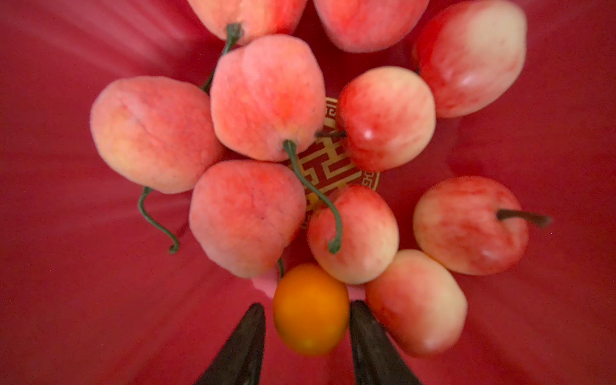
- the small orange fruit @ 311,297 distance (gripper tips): 0.023 metres
